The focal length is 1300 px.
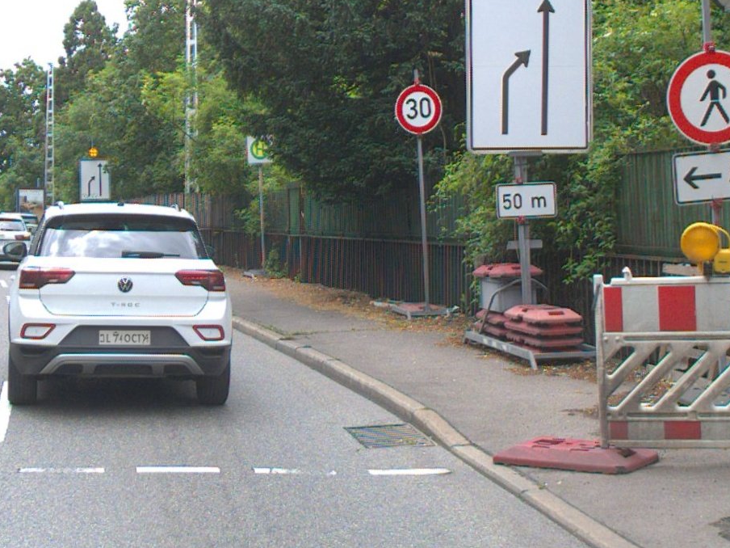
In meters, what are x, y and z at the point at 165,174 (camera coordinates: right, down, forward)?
(-7.13, -3.37, 46.09)

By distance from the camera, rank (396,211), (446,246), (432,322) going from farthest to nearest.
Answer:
(396,211)
(446,246)
(432,322)

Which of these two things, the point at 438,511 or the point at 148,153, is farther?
the point at 148,153

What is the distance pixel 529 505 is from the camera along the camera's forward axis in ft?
23.6

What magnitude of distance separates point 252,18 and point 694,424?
12.7 meters

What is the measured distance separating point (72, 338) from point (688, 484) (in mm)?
4320

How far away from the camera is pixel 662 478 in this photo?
7376 millimetres

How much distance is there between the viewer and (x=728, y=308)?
7.63m

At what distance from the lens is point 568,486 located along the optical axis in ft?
24.5

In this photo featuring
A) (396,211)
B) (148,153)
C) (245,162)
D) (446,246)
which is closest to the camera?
(446,246)

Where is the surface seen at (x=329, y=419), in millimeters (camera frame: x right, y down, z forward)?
(-278, 1039, 9907)

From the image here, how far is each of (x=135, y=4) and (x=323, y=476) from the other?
42115mm

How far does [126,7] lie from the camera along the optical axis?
157 feet

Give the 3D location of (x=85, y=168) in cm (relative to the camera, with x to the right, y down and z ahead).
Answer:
(-1131, -404, 5188)

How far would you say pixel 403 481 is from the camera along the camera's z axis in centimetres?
763

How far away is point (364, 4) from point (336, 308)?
425 cm

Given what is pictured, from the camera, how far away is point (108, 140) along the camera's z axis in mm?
52487

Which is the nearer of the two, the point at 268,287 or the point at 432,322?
the point at 432,322

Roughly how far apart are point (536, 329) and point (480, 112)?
2059 millimetres

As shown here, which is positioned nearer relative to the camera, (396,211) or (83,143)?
(396,211)

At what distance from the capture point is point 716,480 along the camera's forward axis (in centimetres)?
726

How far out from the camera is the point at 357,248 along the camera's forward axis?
22323mm

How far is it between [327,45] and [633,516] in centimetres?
1173
